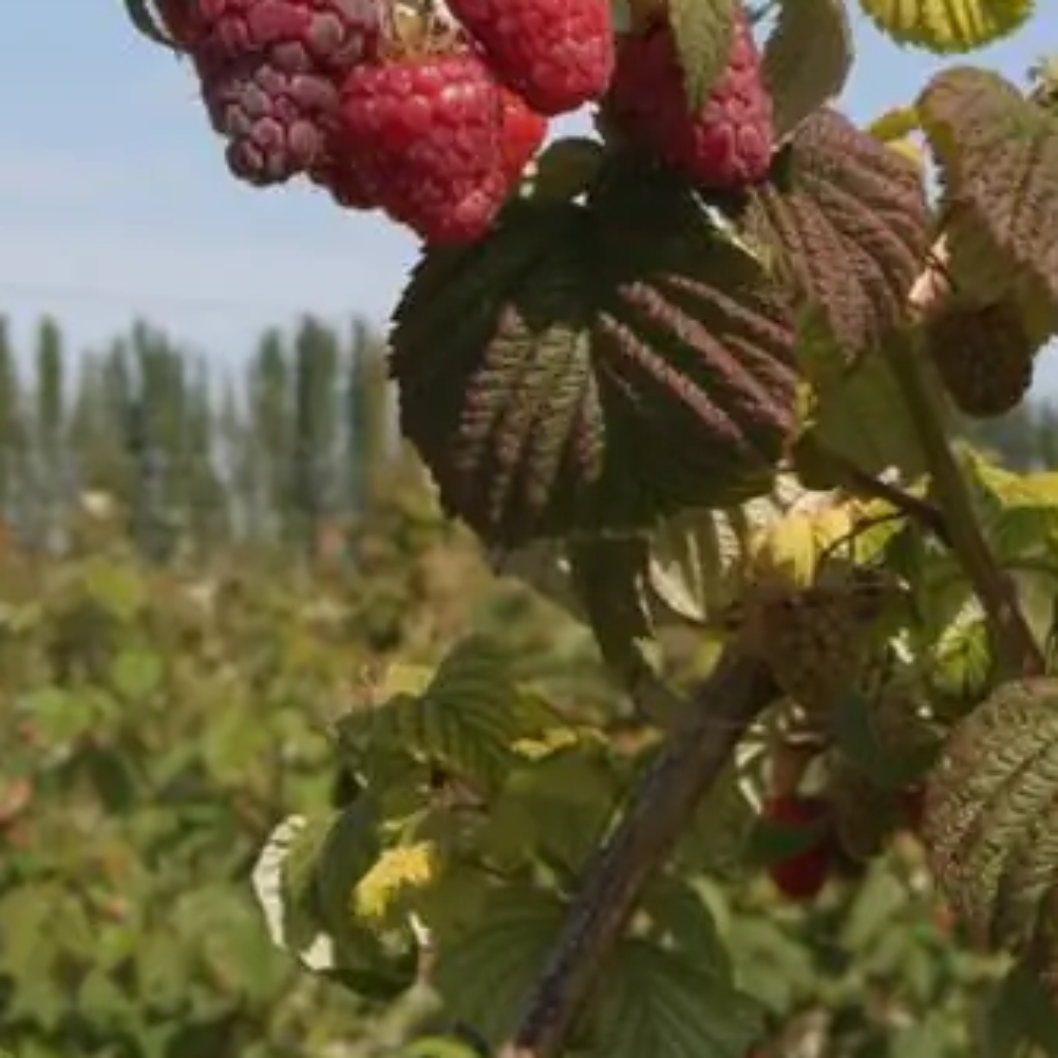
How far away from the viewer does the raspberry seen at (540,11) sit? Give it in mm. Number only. 556
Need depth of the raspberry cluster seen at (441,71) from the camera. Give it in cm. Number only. 56.7
